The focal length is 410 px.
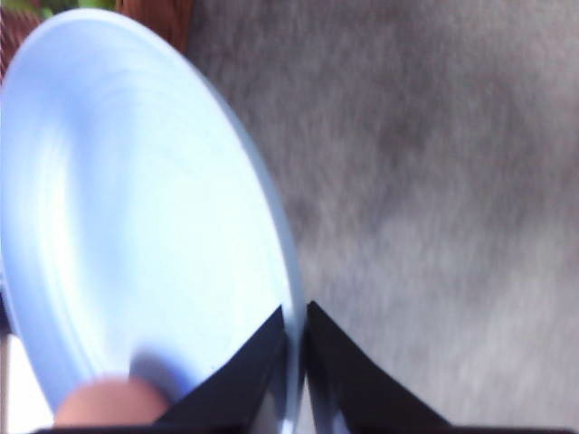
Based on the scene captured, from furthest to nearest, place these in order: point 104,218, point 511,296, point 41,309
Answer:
point 41,309 > point 104,218 > point 511,296

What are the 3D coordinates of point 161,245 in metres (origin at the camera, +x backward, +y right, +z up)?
(-0.171, -0.057, -0.012)

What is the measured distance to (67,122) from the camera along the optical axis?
18.3 cm

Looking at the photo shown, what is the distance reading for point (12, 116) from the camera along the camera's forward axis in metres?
0.181

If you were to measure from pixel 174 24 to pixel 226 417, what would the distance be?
0.835ft

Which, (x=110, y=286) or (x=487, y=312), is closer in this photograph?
(x=487, y=312)

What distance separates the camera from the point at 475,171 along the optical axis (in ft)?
0.562

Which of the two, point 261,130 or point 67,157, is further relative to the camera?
point 261,130

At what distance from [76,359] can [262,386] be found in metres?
0.178

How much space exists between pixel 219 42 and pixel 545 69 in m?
0.186

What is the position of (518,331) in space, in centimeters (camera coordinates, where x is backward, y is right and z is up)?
(-16.5, 8.9, -4.6)

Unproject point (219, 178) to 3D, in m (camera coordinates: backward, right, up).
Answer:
(-0.138, -0.026, 0.013)

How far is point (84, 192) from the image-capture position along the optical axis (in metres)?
0.198

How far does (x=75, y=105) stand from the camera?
0.174 m

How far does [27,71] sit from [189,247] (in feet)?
0.315

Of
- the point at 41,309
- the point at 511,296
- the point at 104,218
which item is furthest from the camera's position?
the point at 41,309

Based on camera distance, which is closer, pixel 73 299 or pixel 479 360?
pixel 479 360

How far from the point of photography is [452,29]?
17.3 cm

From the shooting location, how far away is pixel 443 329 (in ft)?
0.604

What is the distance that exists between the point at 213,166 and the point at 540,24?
0.133 metres

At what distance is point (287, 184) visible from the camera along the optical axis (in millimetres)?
233

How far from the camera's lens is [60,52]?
153 mm

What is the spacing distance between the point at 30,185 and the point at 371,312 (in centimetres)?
18.2
